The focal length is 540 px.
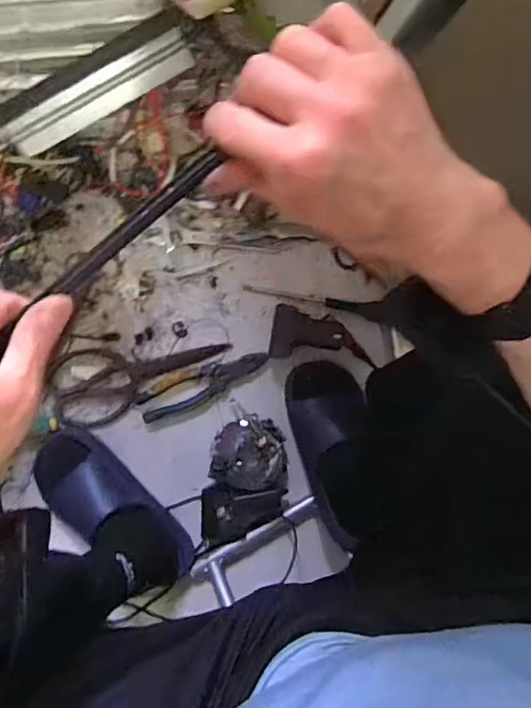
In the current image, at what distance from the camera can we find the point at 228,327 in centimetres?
80.3

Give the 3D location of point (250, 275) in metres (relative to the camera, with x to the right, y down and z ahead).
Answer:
(-0.023, -0.115, 0.794)

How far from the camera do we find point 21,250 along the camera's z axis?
0.756 metres

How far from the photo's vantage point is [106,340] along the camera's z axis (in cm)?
77.1

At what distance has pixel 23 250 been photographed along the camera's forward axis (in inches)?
29.82

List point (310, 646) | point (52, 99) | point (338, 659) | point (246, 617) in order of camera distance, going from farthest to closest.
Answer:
point (52, 99), point (246, 617), point (310, 646), point (338, 659)

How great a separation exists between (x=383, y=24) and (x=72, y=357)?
23.49 inches

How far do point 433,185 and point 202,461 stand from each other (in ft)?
2.031

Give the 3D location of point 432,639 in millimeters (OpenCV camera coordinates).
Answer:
(108, 185, 348)

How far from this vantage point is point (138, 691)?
45.0cm

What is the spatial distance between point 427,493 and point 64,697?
0.423 metres

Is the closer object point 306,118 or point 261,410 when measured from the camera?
point 306,118

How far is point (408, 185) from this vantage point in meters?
0.260

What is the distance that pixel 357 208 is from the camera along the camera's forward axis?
0.849 ft

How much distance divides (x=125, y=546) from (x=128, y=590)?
0.069 metres

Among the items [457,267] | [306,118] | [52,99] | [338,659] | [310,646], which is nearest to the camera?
[306,118]

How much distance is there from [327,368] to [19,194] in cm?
49.1

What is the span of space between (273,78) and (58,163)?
1.887ft

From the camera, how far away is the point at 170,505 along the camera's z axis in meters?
0.805

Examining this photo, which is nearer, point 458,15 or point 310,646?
point 310,646

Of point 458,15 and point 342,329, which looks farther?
point 342,329

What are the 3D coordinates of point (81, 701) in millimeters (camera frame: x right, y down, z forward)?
(-149, 282, 436)

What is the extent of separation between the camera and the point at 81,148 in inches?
29.35
